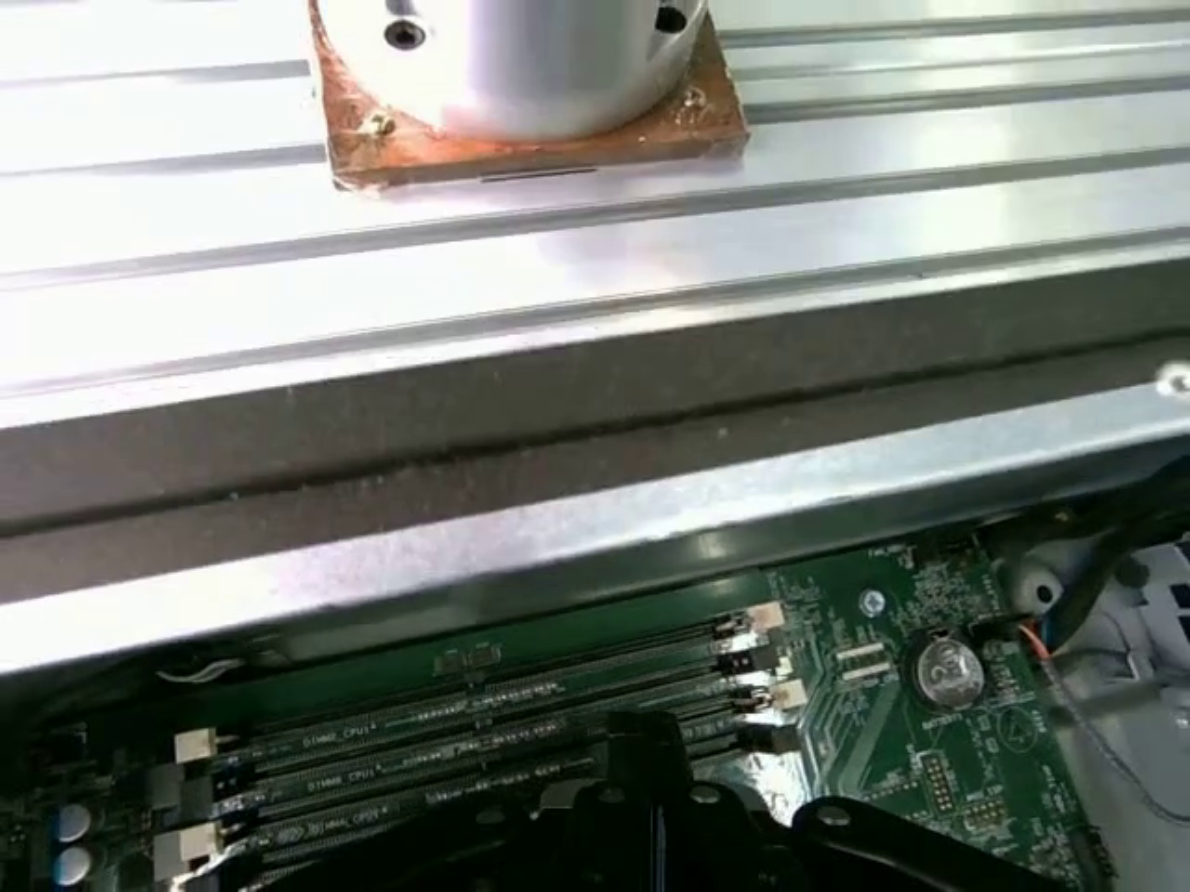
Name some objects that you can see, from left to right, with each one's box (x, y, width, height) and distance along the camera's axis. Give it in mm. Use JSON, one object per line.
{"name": "green circuit board", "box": [0, 539, 1106, 353], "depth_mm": 189}
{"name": "silver capacitor", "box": [52, 803, 41, 41], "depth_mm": 168}
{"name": "copper plate", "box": [311, 2, 438, 189], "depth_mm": 259}
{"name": "silver metal cylinder", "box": [320, 0, 388, 141], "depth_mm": 243}

